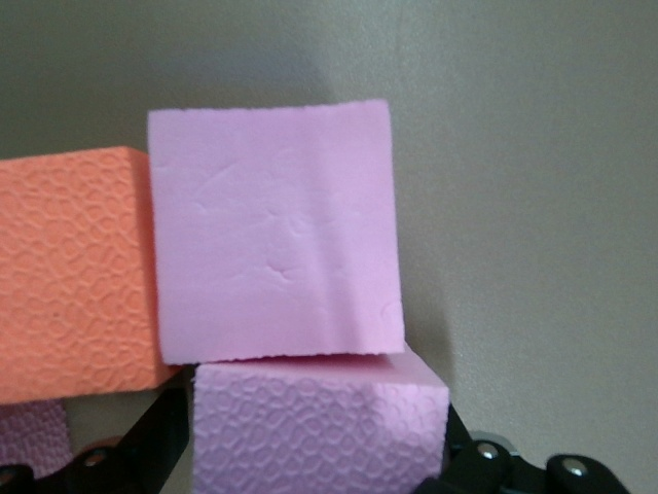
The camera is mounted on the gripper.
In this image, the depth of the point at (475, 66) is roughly 156 millimetres.
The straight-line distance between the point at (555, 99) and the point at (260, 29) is 120 millimetres.
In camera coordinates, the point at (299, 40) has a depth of 156 millimetres.
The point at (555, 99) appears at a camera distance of 157 millimetres.
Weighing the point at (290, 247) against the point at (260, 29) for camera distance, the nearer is the point at (290, 247).
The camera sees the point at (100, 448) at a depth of 107 millimetres.
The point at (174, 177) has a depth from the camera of 98 millimetres.
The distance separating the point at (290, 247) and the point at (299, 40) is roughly 99 millimetres.
